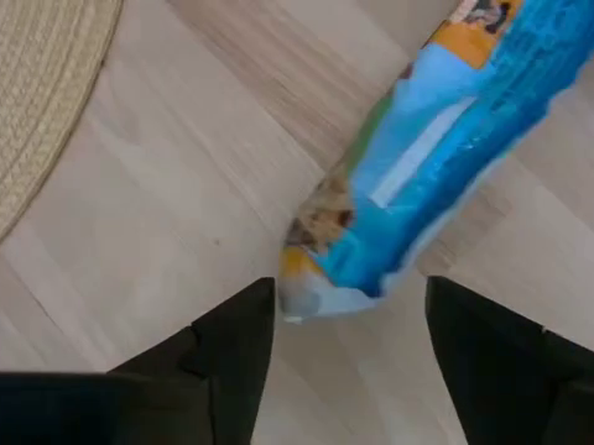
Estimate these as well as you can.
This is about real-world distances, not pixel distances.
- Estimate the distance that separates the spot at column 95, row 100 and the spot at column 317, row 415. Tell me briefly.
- That's roughly 11.0 centimeters.
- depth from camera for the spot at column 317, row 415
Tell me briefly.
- That's 10.5 centimeters.
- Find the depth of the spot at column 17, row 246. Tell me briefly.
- About 11.5 centimeters.
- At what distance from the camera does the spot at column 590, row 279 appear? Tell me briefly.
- Depth: 10.6 centimeters.
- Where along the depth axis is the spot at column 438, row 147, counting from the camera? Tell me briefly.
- Approximately 9.5 centimeters.
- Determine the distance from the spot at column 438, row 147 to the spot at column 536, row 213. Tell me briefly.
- They're about 3.9 centimeters apart.
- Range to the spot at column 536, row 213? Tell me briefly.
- About 10.9 centimeters from the camera.
